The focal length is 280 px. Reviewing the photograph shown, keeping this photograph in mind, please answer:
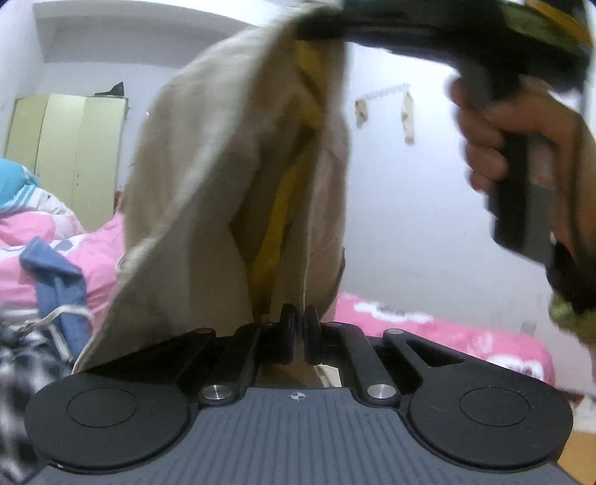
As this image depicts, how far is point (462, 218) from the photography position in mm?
1390

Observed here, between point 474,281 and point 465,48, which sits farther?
point 474,281

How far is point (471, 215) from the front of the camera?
1.346m

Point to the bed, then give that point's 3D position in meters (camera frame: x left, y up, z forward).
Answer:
[447,335], at (-0.368, -0.225, 0.604)

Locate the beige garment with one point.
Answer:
(209,178)

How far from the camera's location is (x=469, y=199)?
4.445ft

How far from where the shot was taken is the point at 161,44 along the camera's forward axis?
1.962 meters

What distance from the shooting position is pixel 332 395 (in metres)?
0.064

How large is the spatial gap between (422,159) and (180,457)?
1852 mm

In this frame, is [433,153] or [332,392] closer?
[332,392]

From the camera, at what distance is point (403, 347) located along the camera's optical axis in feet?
0.276

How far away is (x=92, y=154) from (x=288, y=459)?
7.571ft

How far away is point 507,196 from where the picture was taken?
132 millimetres

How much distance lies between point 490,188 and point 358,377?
146 mm

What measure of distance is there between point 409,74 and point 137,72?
2.397 metres

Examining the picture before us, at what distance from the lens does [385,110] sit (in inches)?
71.30

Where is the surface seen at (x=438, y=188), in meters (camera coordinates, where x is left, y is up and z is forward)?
(-0.833, 0.348, 1.517)

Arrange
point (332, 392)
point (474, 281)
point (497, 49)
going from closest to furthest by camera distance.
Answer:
point (332, 392) → point (497, 49) → point (474, 281)

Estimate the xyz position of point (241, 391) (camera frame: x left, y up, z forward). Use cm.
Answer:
(1.6, -3.8, 6.5)
